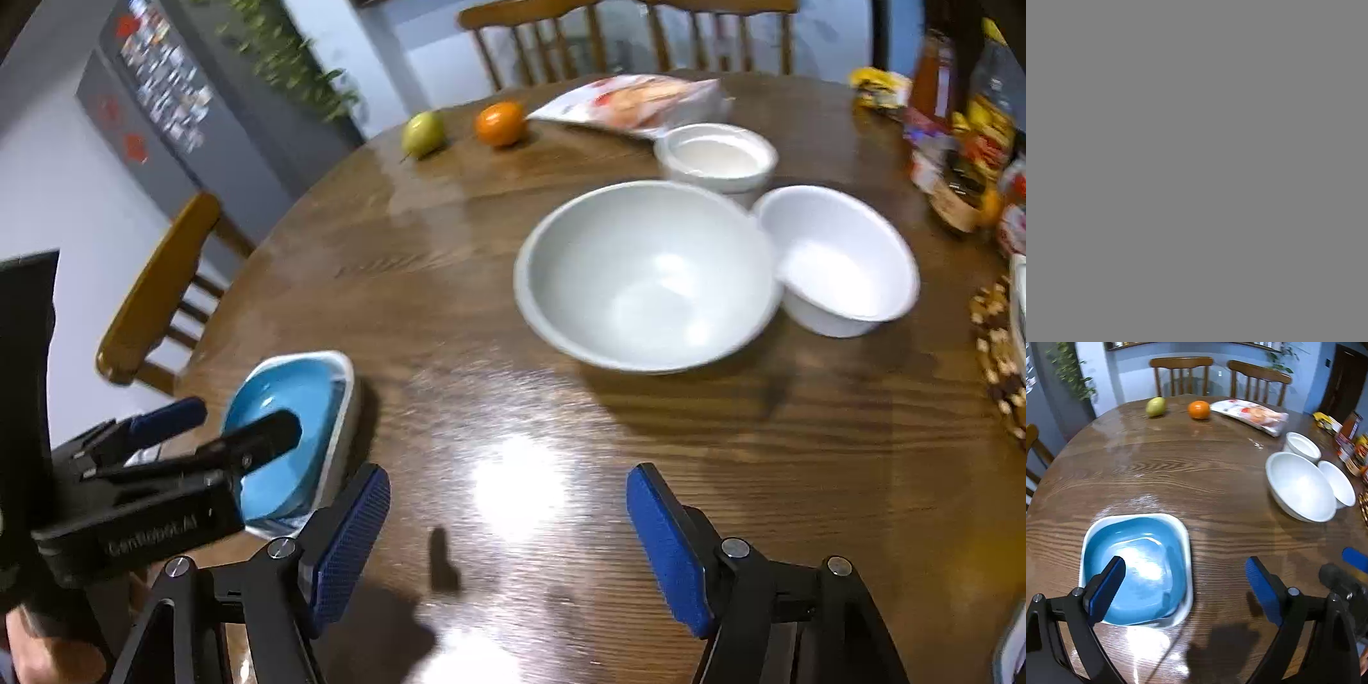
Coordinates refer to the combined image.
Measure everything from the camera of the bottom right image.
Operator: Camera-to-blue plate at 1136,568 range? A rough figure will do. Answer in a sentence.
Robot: In camera coordinates, the blue plate at 1136,568 has a depth of 191 mm.
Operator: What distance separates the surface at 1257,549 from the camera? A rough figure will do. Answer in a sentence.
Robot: The z-distance from the camera to the surface at 1257,549 is 220 mm.
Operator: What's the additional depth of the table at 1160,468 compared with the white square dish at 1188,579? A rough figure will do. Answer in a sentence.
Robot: The depth of the table at 1160,468 minus the depth of the white square dish at 1188,579 comes out to 122 mm.
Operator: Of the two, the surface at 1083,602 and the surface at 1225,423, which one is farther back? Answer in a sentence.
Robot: Checking the surface at 1083,602 against the surface at 1225,423, the farther from the camera turns out to be the surface at 1225,423.
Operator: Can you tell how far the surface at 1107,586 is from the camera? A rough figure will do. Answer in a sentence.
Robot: From the viewpoint of this photo, the surface at 1107,586 is 77 mm away.
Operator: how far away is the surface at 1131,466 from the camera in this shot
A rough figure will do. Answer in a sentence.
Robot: The camera sees the surface at 1131,466 at a depth of 297 mm.
